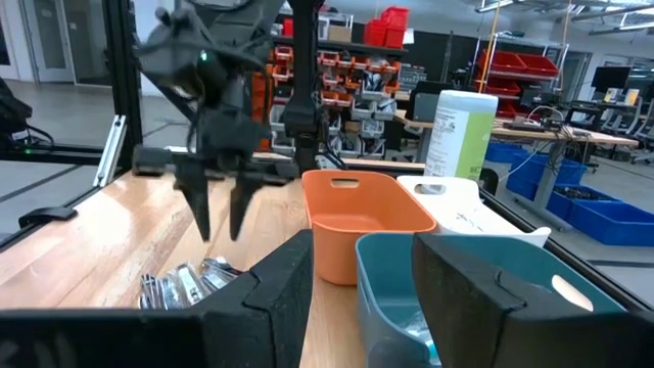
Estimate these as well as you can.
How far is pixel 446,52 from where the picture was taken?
3819 mm

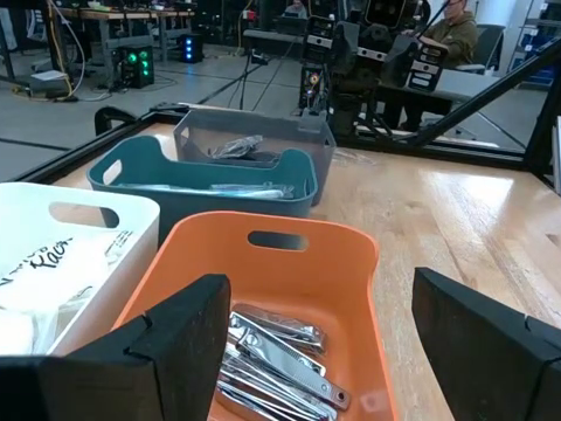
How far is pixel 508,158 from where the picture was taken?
709 mm

